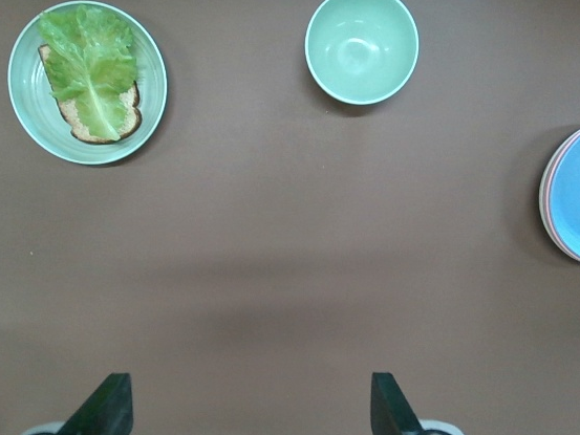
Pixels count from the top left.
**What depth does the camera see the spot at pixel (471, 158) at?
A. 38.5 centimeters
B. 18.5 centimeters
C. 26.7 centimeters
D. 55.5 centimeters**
D. 55.5 centimeters

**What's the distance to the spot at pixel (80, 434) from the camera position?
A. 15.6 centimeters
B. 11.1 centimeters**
B. 11.1 centimeters

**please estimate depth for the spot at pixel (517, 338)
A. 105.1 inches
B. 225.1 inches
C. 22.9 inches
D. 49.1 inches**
C. 22.9 inches

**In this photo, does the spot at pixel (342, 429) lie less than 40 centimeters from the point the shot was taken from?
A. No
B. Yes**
A. No

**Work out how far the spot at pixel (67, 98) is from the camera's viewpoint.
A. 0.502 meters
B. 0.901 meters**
A. 0.502 meters

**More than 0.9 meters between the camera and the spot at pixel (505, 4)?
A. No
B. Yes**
A. No

